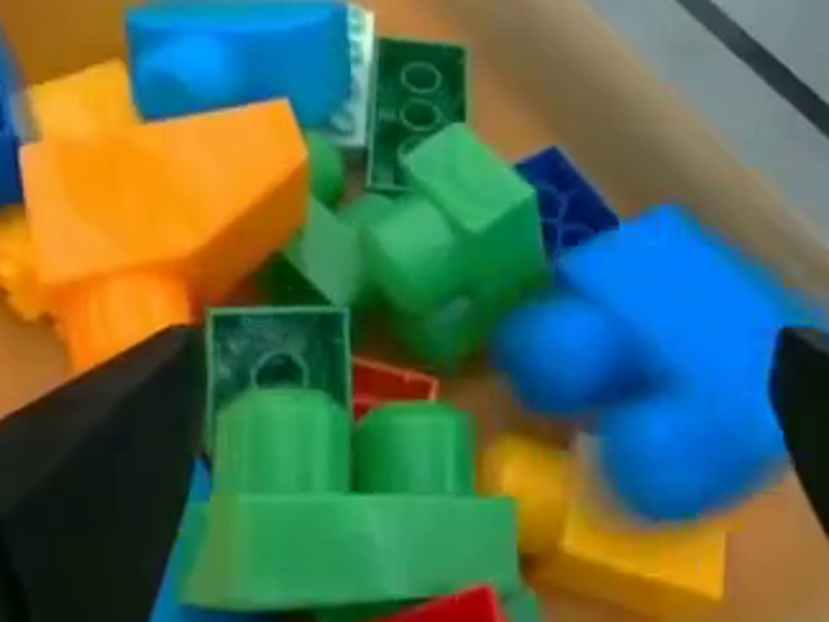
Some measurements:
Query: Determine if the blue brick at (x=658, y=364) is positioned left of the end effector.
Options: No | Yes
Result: No
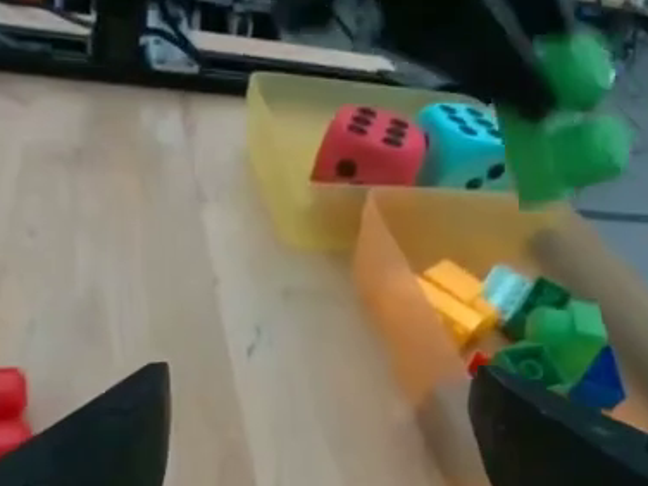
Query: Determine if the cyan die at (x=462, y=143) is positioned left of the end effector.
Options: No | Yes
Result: No
